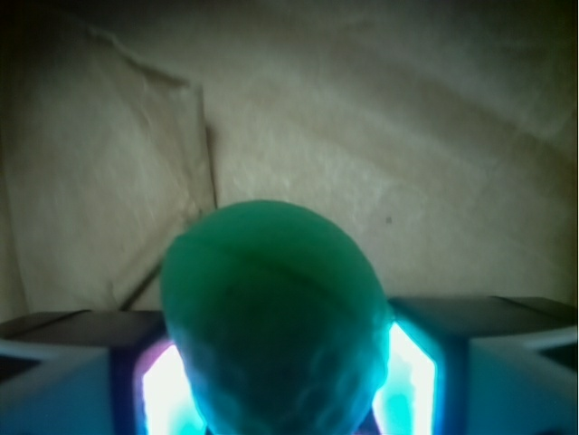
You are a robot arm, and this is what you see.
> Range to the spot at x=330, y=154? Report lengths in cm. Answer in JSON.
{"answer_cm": 7.1}
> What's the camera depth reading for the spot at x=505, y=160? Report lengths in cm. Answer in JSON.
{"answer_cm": 7.0}
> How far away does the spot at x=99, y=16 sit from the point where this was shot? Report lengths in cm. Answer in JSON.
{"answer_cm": 6.8}
